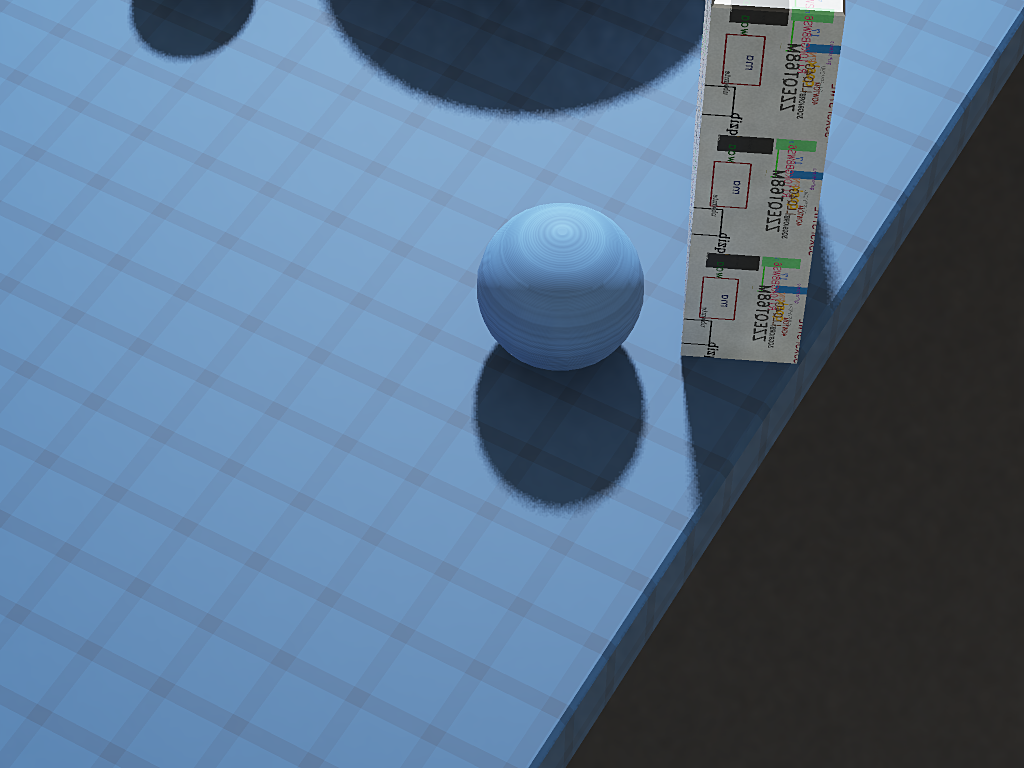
What's the depth of the spot at (777, 338) in this frame?

0.942m.

From this vantage point, how far off is the ball at (560, 286)?

0.910m.

When you look at this photo, can you tell me which of the two, the spot at (714, 256) or the spot at (1017, 549), is positioned farther away from the camera that took it?

The spot at (1017, 549).

